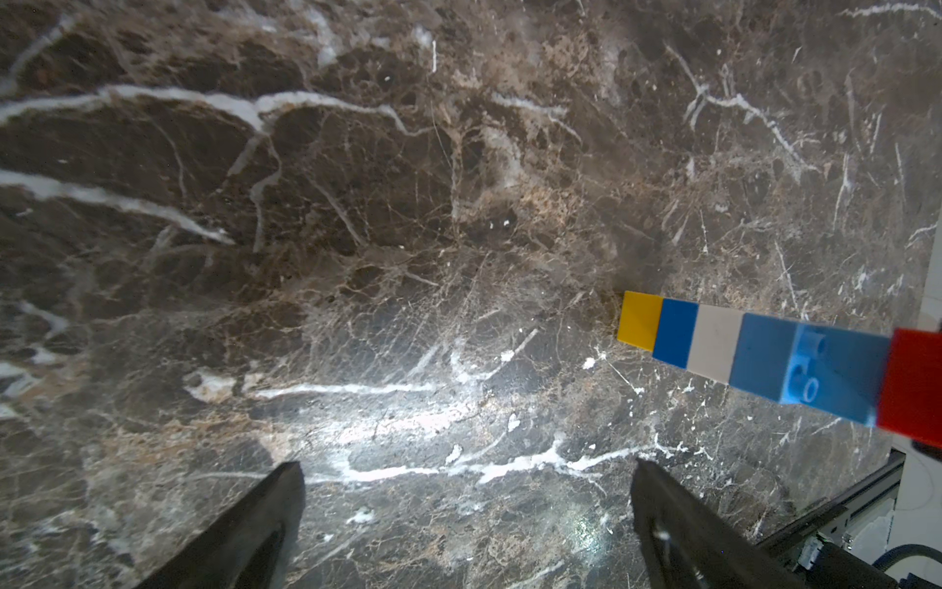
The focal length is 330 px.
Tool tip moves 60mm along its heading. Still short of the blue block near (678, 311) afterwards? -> Yes
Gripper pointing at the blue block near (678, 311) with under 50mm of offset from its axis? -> No
